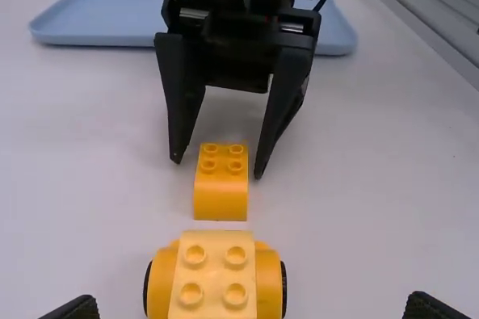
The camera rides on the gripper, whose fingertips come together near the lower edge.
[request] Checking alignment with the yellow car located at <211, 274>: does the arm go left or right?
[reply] left
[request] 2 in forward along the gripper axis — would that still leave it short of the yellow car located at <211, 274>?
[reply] No.
